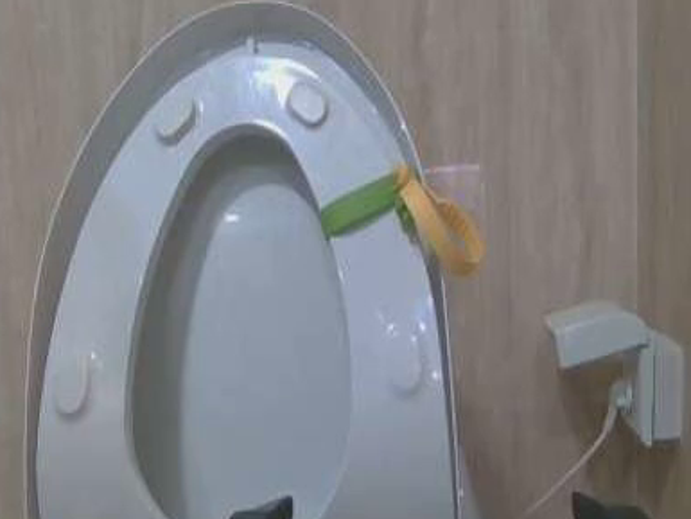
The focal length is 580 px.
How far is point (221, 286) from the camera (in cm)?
55.7
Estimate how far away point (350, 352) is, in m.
0.491
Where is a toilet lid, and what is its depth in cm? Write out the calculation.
Position in the image: (230, 358)
Endpoints: (31, 333), (442, 299)
Size in the image = √((442 − 31)² + (333 − 299)²) = 412 px
True size ≈ 36.8 cm
Depth = focal length × true size ÷ size in the image = 580 × 36.8 ÷ 412 = 51.8 cm
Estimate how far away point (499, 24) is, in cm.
79.7
